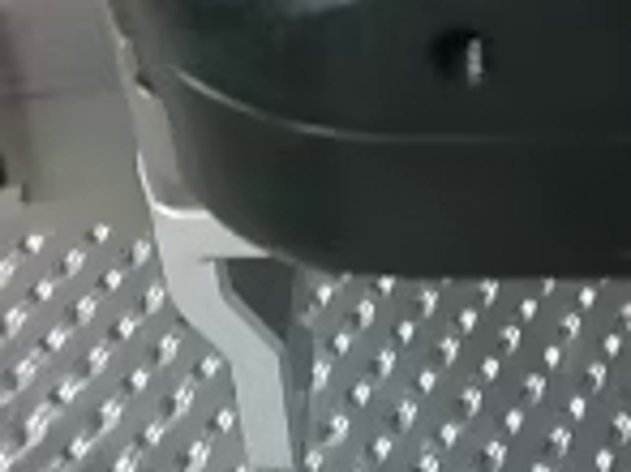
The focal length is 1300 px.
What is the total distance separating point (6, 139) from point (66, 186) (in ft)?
0.085

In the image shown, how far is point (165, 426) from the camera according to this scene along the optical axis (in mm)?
364

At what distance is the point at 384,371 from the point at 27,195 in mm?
128

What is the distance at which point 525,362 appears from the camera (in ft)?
1.258

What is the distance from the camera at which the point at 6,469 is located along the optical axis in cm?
35.5

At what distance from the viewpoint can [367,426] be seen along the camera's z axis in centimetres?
36.5

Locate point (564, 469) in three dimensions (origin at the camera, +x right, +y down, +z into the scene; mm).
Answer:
(69, 65, 356)

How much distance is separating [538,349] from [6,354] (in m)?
0.155

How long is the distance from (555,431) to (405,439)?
0.144 ft

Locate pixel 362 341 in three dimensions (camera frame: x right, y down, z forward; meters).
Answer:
(0.014, 0.031, 0.387)

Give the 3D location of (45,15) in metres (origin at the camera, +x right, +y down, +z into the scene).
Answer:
(-0.095, -0.077, 0.488)

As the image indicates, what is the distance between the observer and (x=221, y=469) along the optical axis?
35.4cm

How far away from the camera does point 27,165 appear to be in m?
0.434

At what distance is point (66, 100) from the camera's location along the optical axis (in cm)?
45.6

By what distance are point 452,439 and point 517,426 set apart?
0.065 ft

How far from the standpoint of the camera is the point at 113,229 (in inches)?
16.38

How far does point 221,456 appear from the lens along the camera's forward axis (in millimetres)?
357
